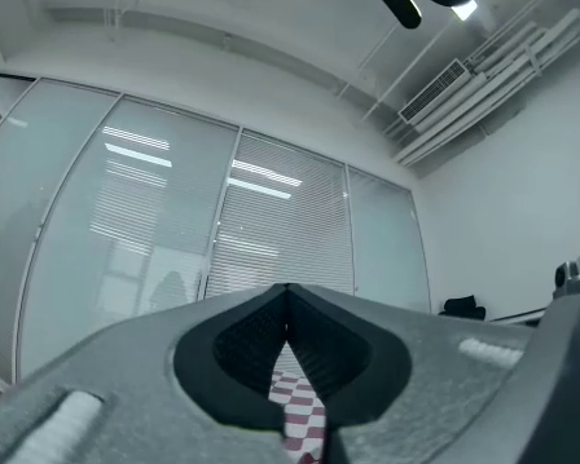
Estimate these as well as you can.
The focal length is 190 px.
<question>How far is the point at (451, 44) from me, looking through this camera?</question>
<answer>3.9 ft</answer>
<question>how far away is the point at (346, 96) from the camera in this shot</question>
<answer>7.4 ft</answer>
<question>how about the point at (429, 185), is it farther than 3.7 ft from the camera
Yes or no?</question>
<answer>yes</answer>
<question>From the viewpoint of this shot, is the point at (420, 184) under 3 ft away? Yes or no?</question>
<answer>no</answer>
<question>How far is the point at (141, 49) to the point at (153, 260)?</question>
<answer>7.6 ft</answer>
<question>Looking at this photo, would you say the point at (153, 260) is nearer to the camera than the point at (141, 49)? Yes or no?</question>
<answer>yes</answer>
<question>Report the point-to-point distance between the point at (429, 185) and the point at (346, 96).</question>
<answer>5.8 ft</answer>
